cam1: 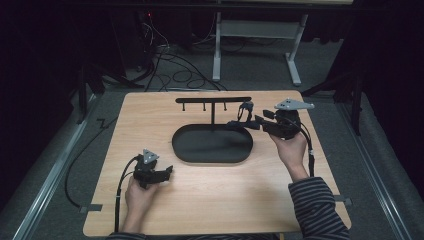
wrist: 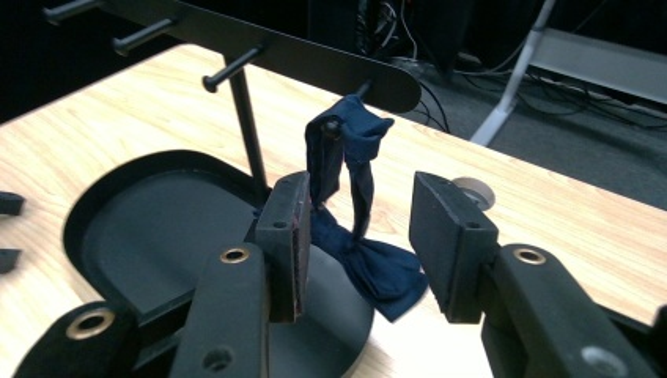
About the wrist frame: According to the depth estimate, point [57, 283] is 0.290 metres from the camera.
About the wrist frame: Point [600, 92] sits 1.536 metres from the camera.
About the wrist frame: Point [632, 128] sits 1.422 metres from the camera.
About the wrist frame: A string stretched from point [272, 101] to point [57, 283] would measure 0.315 metres.
